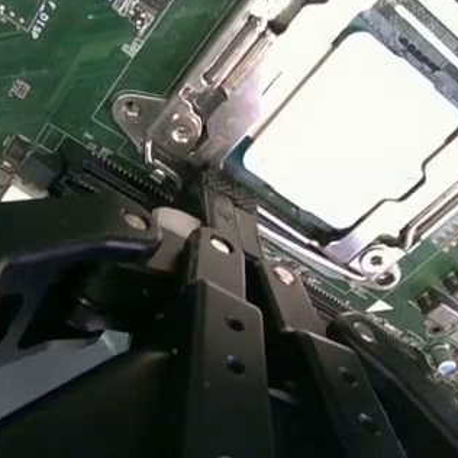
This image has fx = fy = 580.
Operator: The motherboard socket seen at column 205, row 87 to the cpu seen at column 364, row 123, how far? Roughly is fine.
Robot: about 4 cm
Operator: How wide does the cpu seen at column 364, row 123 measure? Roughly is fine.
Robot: about 4 cm
